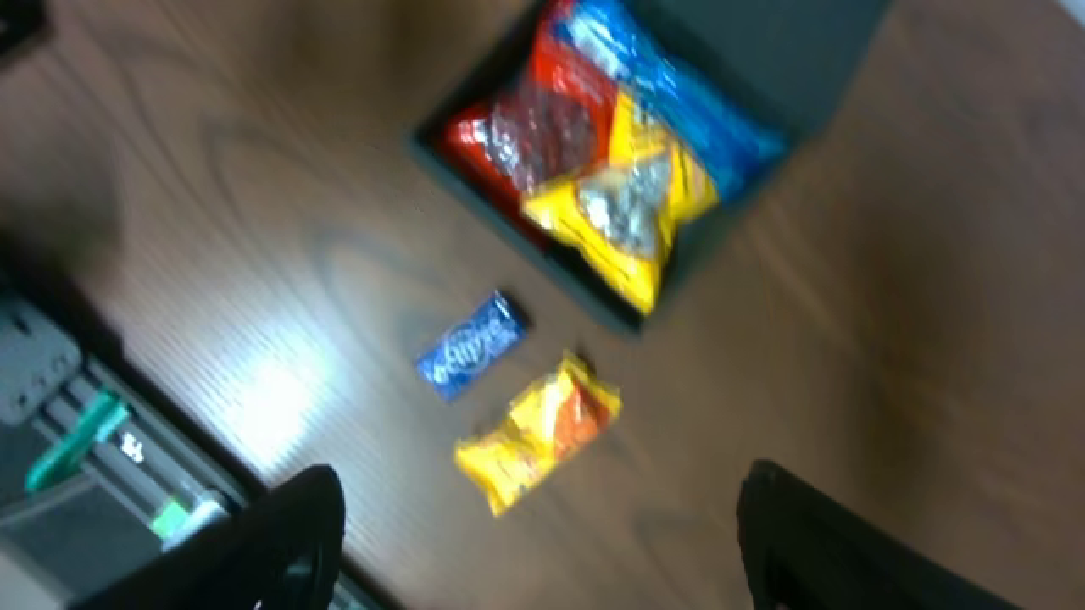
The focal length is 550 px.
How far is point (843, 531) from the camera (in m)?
0.070
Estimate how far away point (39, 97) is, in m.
0.401
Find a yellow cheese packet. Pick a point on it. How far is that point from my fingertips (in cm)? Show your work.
Where the fingertips would meet: pixel (536, 504), depth: about 9.5 cm
Yellow cheese packet: pixel (567, 407), depth: about 39.7 cm
Ahead = object depth - fingertip depth = 39.7 - 9.5 = 30.2 cm
Right of the fingertips: about 2.2 cm
Down from the fingertips: about 4.1 cm
Straight-line distance = sqrt(ahead^2 + right^2 + down^2) = sqrt(30.2^2 + 2.2^2 + 4.1^2) = 30.6 cm
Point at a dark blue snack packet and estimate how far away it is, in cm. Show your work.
Position in the image: (492, 331)
Edge pixels: (431, 382), (514, 309)
Span in pixels = sqrt((514 - 431)^2 + (382 - 309)^2) = 111 px
Actual span: about 7.9 cm
Distance = focal length * actual span / span in pixels = 550 * 7.9 / 111 = 39.1 cm
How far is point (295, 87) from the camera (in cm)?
41.4
